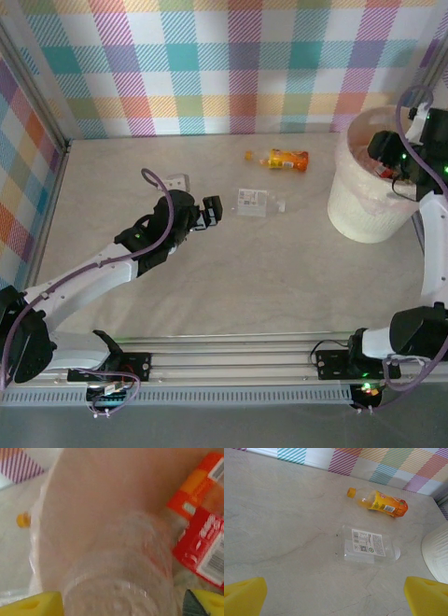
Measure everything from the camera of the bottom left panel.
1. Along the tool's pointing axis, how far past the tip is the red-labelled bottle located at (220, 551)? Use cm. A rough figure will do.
Ignoring sideways offset, the red-labelled bottle located at (220, 551) is ahead of the fingertips along the gripper's pointing direction by 9 centimeters.
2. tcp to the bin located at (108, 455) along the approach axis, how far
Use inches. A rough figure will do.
The forward offset of the bin located at (108, 455) from the gripper's fingertips along the tool axis is 6 inches.
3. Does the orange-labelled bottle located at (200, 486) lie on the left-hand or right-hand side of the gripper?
With respect to the fingers, the orange-labelled bottle located at (200, 486) is located on the right.
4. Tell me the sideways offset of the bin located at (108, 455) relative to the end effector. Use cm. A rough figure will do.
The lateral offset of the bin located at (108, 455) from the gripper fingertips is 1 centimeter to the left.
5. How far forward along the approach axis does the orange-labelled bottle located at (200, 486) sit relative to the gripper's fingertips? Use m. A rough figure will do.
In the pointing direction, the distance still to close between the jaws and the orange-labelled bottle located at (200, 486) is 0.18 meters.
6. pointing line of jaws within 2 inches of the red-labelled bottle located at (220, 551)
No
